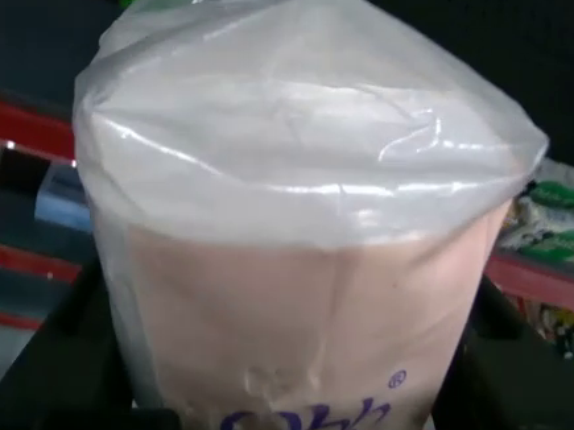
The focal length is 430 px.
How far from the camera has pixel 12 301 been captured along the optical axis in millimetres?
960

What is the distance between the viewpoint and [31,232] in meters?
0.68

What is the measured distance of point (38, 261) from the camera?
68.0cm

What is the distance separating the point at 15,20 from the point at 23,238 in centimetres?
42.9

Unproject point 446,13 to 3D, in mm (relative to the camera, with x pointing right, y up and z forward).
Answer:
(202, 258, 586)

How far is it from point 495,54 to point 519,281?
315 mm

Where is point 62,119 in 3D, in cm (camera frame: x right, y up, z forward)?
(-18.8, 8.0, 34.4)

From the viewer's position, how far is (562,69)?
653 mm

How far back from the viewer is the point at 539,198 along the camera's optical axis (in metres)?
0.48

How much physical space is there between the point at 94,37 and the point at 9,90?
0.09 metres

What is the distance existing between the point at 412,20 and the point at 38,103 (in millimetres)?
461

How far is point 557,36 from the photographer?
24.10 inches

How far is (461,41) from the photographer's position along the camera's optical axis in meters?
0.61

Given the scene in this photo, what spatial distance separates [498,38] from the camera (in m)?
0.61

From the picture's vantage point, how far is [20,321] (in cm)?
95.6

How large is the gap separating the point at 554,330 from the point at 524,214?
0.74 m

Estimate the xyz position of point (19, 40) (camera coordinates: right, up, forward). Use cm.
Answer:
(-23.0, 15.1, 34.9)
